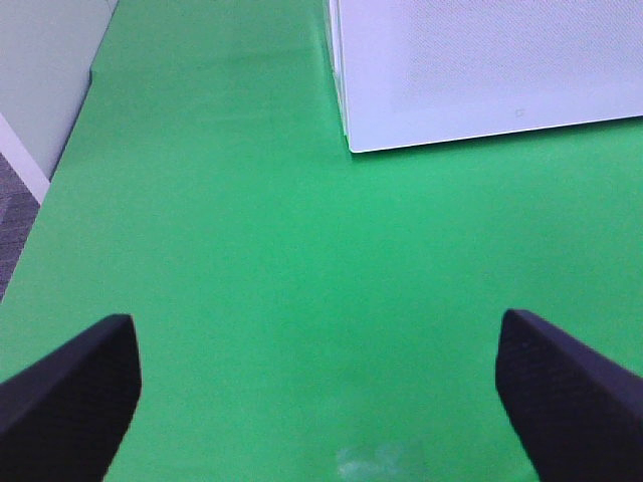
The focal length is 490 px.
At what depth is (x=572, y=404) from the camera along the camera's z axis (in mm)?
91

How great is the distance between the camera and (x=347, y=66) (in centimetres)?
46.2

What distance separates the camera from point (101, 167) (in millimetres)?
594

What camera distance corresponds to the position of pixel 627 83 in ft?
1.685

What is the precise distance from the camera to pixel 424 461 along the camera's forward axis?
334 mm

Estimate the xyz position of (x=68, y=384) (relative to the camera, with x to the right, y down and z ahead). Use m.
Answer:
(-0.045, 0.029, 0.089)

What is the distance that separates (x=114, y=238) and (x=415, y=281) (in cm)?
30.6

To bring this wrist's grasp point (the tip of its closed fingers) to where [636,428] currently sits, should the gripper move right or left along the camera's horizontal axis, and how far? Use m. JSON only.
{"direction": "right", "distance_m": 0.047}

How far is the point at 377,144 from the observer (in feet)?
1.750

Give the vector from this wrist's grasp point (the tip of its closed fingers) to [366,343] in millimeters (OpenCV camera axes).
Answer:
(37, 68, 277)

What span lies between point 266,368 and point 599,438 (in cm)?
33.2

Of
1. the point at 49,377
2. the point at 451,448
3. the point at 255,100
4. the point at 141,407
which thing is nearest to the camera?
the point at 49,377

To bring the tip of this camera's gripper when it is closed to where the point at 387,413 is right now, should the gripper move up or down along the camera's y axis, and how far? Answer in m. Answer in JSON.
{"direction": "down", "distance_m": 0.108}

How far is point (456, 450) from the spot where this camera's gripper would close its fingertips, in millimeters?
266

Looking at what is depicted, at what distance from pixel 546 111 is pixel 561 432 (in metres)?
0.498

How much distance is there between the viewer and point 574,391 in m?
0.091

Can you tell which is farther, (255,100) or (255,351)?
(255,100)

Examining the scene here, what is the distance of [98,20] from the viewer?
82.3 centimetres

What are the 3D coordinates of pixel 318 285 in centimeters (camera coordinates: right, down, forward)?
(-0.1, 5.9, 44.2)

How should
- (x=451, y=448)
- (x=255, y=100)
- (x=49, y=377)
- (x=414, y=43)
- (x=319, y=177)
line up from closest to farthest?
(x=49, y=377) < (x=451, y=448) < (x=414, y=43) < (x=319, y=177) < (x=255, y=100)

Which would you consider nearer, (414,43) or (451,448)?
(451,448)

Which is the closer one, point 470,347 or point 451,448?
point 451,448

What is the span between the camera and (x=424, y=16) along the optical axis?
17.29 inches

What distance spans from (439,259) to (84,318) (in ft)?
1.054

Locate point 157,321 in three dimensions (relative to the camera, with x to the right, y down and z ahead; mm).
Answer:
(-142, 90, 435)

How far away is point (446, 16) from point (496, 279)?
0.771 feet

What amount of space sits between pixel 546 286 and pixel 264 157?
1.062ft
